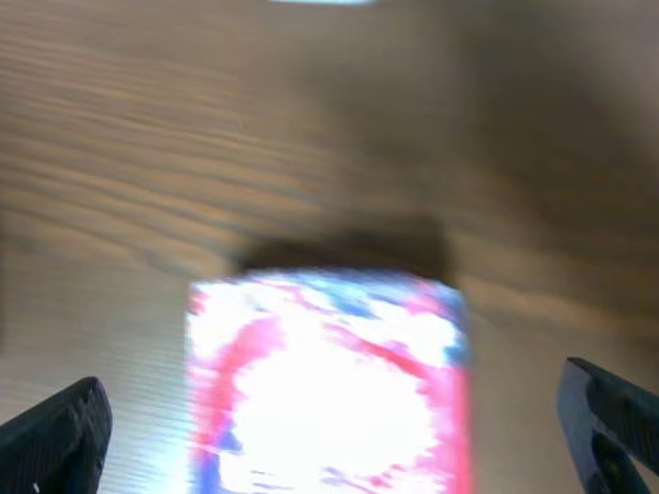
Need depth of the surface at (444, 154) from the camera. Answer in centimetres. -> About 27.3 centimetres.
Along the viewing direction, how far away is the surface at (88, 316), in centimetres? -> 26.3 centimetres.
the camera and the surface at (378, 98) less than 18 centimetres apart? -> nope
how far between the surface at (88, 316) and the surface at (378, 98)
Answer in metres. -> It's about 0.220 metres.
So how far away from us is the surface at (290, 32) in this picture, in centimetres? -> Its depth is about 27.8 centimetres.
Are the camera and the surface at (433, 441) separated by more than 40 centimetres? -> nope
